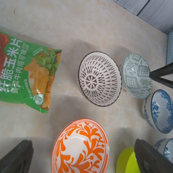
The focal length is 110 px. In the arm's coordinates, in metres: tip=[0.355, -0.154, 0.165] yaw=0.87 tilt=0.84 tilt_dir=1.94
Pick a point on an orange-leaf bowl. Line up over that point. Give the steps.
Orange-leaf bowl: at (80, 147)
Where the gripper would land: (45, 122)
Error right in the image ≈ 0.074 m
Error up in the image ≈ -0.051 m
Image right, in the arm's axes = (cos(yaw), sin(yaw)) = (cos(0.87), sin(0.87)) = (0.645, 0.764)
Image up, in the arm's axes = (-sin(yaw), cos(yaw)) = (-0.764, 0.645)
Move = error right × image right + error up × image up = 0.074 × (0.645, 0.764) + (-0.051) × (-0.764, 0.645) = (0.087, 0.024) m
Goal = tip + move = (0.355, -0.154) + (0.087, 0.024) = (0.442, -0.130) m
Length of the move = √(0.087² + 0.024²) = 0.090 m
Already lined up (within 0.02 m)? 0.090 ≥ 0.02, so no
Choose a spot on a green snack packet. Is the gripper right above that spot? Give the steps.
Green snack packet: at (4, 70)
Where the gripper would land: (45, 122)
Error right in the image ≈ -0.077 m
Error up in the image ≈ 0.082 m
Image right, in the arm's axes = (cos(yaw), sin(yaw)) = (cos(0.87), sin(0.87)) = (0.645, 0.764)
Image up, in the arm's axes = (-sin(yaw), cos(yaw)) = (-0.764, 0.645)
Move = error right × image right + error up × image up = -0.077 × (0.645, 0.764) + 0.082 × (-0.764, 0.645) = (-0.112, -0.006) m
Goal = tip + move = (0.355, -0.154) + (-0.112, -0.006) = (0.243, -0.160) m
Length of the move = √((-0.112)² + (-0.006)²) = 0.112 m
Lined up (within 0.02 m)? 0.112 ≥ 0.02, so no
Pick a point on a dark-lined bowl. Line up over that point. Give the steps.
Dark-lined bowl: at (99, 78)
Where the gripper would land: (45, 122)
Error right in the image ≈ 0.116 m
Error up in the image ≈ 0.091 m
Image right, in the arm's axes = (cos(yaw), sin(yaw)) = (cos(0.87), sin(0.87)) = (0.645, 0.764)
Image up, in the arm's axes = (-sin(yaw), cos(yaw)) = (-0.764, 0.645)
Move = error right × image right + error up × image up = 0.116 × (0.645, 0.764) + 0.091 × (-0.764, 0.645) = (0.005, 0.147) m
Goal = tip + move = (0.355, -0.154) + (0.005, 0.147) = (0.360, -0.007) m
Length of the move = √(0.005² + 0.147²) = 0.147 m
Already lined up (within 0.02 m)? 0.147 ≥ 0.02, so no
